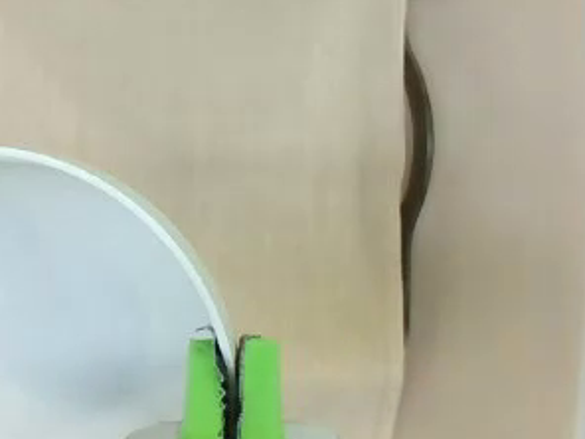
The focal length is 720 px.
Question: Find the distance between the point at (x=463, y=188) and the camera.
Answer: It's 43.9 cm away.

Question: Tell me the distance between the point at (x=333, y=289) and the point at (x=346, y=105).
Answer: My estimate is 11.4 cm.

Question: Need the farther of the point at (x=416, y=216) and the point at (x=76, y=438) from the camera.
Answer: the point at (x=416, y=216)

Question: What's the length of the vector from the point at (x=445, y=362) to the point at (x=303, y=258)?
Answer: 11.2 cm or so.

